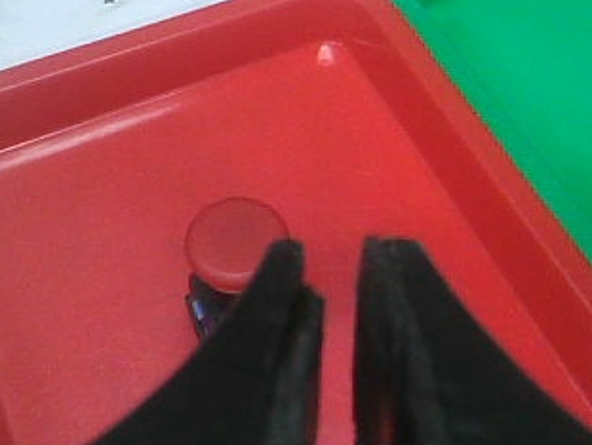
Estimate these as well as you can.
Question: How far is point (x=522, y=77) from where the picture was taken?
Answer: Approx. 19.3 in.

Question: How far is point (x=143, y=413) from where the picture was taken?
Answer: Approx. 3.2 in.

Question: How far is point (x=492, y=390) from where the picture was taken?
Answer: Approx. 3.3 in.

Question: How far is point (x=96, y=166) from where the picture was taken?
Answer: Approx. 17.8 in.

Question: How far is point (x=12, y=386) from where the picture was taken?
Answer: Approx. 15.5 in.

Question: How far is point (x=107, y=67) from where the picture was taken?
Answer: Approx. 17.8 in.

Question: Checking: how far is point (x=33, y=261) from my camera right now?
Answer: Approx. 16.7 in.

